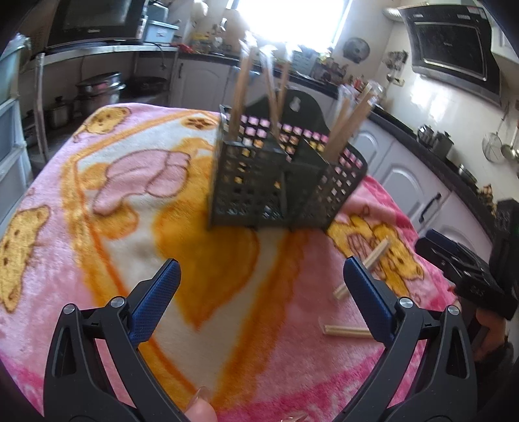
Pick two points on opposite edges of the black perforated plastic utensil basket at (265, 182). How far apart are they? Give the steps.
Actual span ≈ 14.9 cm
Edge pixels: (286, 227), (289, 110)
Apparent span = √((289 - 286)² + (227 - 110)²) = 117 px
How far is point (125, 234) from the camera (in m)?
0.181
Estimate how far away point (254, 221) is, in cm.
24.1
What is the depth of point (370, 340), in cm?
16.2
